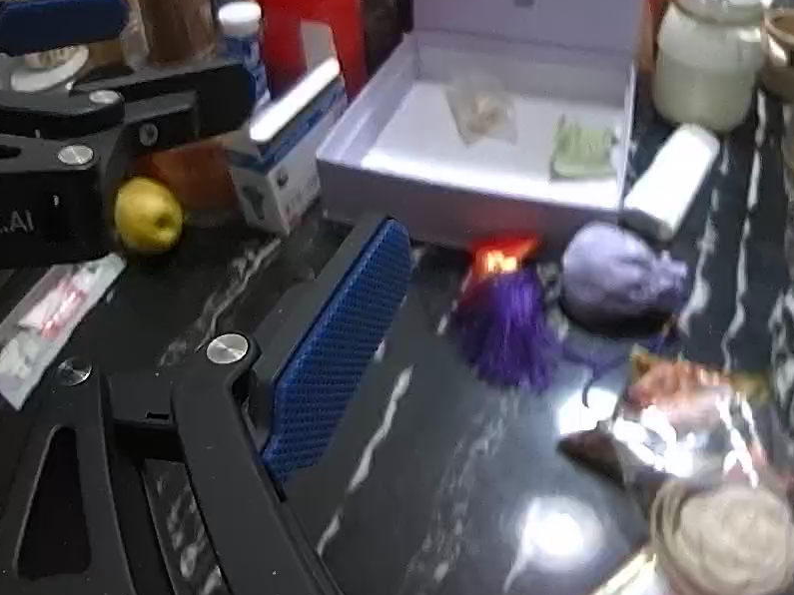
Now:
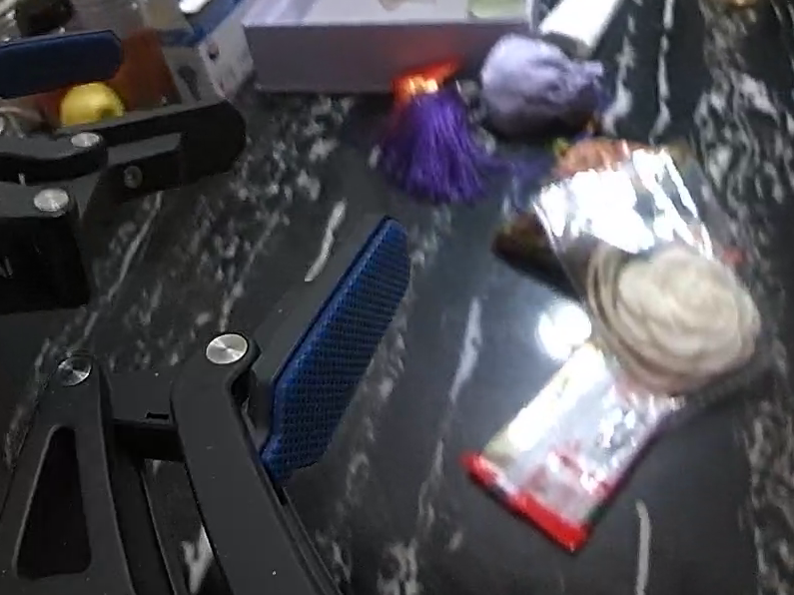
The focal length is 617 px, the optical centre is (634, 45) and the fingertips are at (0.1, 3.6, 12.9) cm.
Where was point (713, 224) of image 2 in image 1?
[774, 453]
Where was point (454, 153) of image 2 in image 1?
[529, 341]
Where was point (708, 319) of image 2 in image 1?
[759, 555]
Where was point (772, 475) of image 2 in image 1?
out of view
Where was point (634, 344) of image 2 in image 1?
[686, 569]
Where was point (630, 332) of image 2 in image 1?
[684, 558]
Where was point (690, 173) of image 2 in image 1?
[761, 408]
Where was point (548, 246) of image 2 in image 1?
[617, 464]
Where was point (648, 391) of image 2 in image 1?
out of view
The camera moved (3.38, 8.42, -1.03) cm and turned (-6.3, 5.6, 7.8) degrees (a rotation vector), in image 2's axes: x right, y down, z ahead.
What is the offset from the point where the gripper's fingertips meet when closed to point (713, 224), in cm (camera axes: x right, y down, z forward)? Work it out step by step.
In image 1: (774, 453)
Lens distortion: too large to triangulate
Depth by eye ≈ 29.2 cm
Right of the camera ≈ 3.9 cm
Down from the camera ≈ 8.8 cm
Offset = (right, down, depth) - fingertips = (3.9, 8.8, 29.2) - (0.1, 3.6, 12.9) = (3.8, 5.2, 16.3) cm
Would the fingertips close on that exact spot? no
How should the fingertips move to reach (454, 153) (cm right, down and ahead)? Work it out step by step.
In image 1: (529, 341)
Lens distortion: too large to triangulate
Depth by eye ≈ 35.4 cm
Right of the camera ≈ -10.8 cm
Down from the camera ≈ 6.5 cm
Offset = (right, down, depth) - fingertips = (-10.8, 6.5, 35.4) - (0.1, 3.6, 12.9) = (-10.9, 2.9, 22.5) cm
Would the fingertips close on that exact spot? no
